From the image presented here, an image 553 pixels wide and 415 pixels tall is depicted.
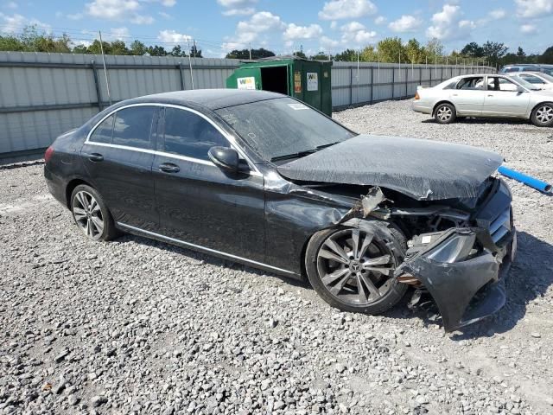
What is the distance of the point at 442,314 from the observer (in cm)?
291

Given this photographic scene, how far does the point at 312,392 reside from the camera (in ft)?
8.50

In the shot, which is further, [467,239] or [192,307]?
[192,307]

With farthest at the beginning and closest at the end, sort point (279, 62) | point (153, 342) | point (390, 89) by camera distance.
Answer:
point (390, 89) → point (279, 62) → point (153, 342)

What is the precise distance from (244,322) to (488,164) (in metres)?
2.25

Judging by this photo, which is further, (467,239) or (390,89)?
(390,89)

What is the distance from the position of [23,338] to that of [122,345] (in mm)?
802

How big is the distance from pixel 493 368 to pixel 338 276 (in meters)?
1.17

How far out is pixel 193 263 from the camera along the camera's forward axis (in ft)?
14.5

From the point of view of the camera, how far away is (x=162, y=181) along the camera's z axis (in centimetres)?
412

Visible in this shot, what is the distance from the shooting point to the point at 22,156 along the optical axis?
1104 cm

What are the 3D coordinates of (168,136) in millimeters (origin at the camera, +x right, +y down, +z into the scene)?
(-1014, -672, 4168)

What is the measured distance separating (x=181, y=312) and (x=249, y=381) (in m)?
1.05

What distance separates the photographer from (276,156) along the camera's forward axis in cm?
371

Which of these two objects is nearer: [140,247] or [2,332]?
[2,332]

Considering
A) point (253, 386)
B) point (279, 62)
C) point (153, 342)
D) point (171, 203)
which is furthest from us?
point (279, 62)

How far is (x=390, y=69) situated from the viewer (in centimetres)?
2806

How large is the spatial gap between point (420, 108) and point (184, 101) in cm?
1271

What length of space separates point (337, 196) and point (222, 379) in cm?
149

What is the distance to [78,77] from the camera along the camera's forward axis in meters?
12.0

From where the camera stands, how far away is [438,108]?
586 inches

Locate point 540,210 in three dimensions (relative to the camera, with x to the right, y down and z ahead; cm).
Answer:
(329, 4, 550)

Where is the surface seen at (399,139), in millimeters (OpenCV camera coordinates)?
(1172, -646, 4211)
